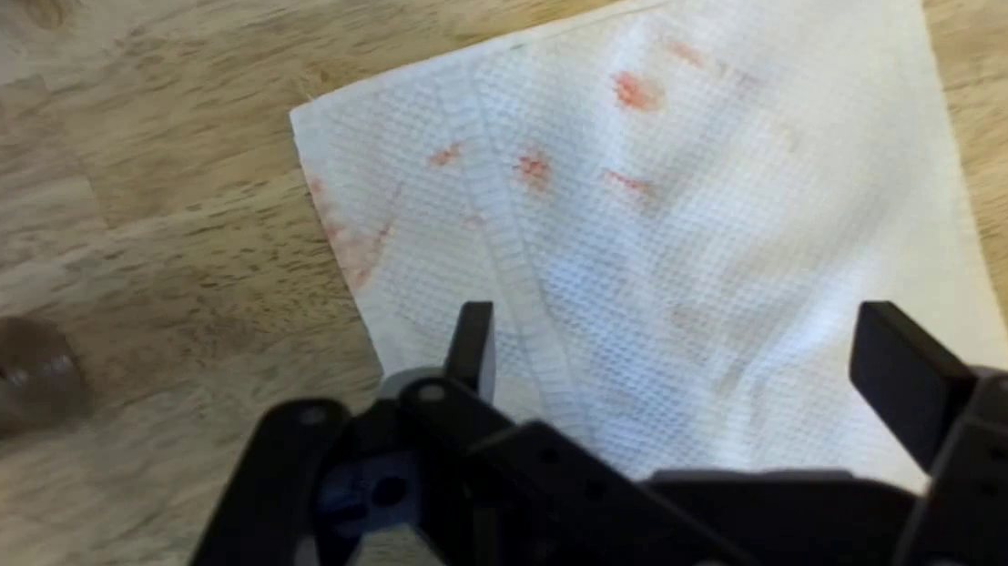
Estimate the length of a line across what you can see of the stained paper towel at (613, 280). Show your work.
True size ≈ 27.3 cm
Edges: (371, 342), (965, 191)
Size in pixels = √((965 - 371)² + (342 - 191)²) = 613 px
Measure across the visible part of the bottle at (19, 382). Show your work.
True size ≈ 4.7 cm
Edges: (0, 318), (34, 434)
Size in pixels = √((34 - 0)² + (434 - 318)²) = 121 px
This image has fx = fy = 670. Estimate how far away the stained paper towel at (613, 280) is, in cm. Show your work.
Depth = focal length · true size / size in pixels = 670 · 27.3 / 613 = 29.8 cm
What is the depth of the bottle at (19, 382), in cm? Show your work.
Depth = focal length · true size / size in pixels = 670 · 4.7 / 121 = 26.0 cm
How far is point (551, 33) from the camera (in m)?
0.28
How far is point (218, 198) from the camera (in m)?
0.27
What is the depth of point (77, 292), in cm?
27.1
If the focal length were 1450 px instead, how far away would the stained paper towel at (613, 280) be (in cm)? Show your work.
Depth = focal length · true size / size in pixels = 1450 · 27.3 / 613 = 64.6 cm
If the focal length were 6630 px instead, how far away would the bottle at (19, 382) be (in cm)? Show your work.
Depth = focal length · true size / size in pixels = 6630 · 4.7 / 121 = 257.5 cm
